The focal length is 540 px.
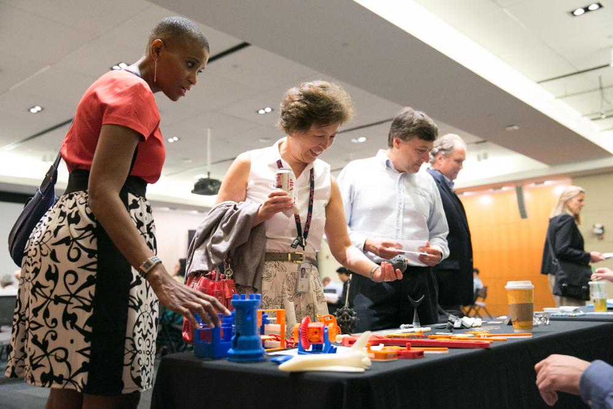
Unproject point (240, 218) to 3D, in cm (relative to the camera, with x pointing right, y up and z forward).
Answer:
(-19, -4, 151)

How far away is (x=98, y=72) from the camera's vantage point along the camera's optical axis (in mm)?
6031

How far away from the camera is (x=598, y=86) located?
738 centimetres

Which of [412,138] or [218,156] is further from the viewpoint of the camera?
[218,156]

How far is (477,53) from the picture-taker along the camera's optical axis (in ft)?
19.5

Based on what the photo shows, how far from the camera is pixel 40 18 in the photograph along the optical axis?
4.77m

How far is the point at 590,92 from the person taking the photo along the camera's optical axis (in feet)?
24.9

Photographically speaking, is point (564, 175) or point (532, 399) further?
point (564, 175)

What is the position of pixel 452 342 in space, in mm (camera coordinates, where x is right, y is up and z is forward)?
(330, -311, 1212)

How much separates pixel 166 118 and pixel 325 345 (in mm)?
7068

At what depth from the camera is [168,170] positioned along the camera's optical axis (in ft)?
36.9

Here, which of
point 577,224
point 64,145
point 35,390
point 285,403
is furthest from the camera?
point 577,224

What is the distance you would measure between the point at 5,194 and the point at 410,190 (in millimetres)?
11243

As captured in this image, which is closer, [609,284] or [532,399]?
[532,399]

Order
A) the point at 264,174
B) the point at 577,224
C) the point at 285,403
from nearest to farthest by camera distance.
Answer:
the point at 285,403, the point at 264,174, the point at 577,224

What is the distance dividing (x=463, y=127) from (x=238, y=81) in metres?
3.27

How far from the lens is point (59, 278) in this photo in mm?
1115

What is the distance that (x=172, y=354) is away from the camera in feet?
3.81

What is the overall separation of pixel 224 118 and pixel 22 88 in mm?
2559

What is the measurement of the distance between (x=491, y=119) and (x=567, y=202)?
2572 mm

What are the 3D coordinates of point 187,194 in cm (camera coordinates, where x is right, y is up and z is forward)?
(-287, 24, 1300)

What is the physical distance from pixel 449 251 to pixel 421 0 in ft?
10.9

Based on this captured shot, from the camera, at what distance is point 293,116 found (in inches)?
66.3
